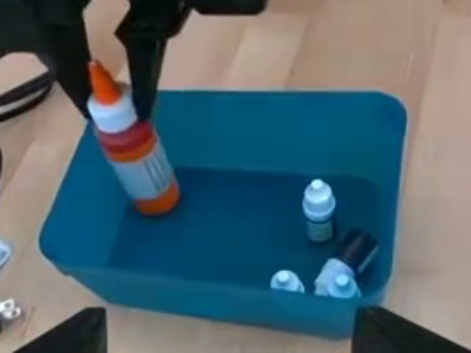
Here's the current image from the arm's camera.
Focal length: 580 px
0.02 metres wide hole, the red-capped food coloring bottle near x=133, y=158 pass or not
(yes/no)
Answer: no
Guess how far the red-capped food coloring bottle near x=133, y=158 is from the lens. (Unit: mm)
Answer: about 348 millimetres
